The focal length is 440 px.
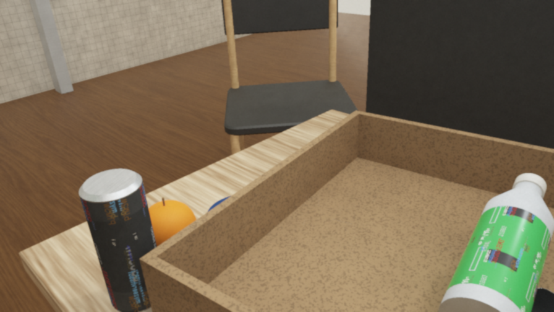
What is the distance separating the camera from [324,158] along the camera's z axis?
595 millimetres

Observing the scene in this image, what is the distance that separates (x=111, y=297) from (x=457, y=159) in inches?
17.69

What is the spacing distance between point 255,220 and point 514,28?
539mm

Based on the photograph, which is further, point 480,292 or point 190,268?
point 190,268

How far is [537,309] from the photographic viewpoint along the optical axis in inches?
15.45

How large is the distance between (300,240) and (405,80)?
0.511m

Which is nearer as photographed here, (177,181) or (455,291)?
(455,291)

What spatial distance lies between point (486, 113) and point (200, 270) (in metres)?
0.608

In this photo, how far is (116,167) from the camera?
2.175 metres

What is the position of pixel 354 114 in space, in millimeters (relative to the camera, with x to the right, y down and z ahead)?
(114, -60, 649)

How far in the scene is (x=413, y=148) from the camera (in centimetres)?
62.0

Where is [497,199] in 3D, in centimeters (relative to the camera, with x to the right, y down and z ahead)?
(21.4, 4.2, 43.0)

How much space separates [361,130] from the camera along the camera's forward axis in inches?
26.00

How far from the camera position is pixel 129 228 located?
0.383m

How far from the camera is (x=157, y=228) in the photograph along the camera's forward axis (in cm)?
46.9

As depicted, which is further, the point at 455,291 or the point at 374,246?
the point at 374,246

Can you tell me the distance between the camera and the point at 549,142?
73.8 centimetres
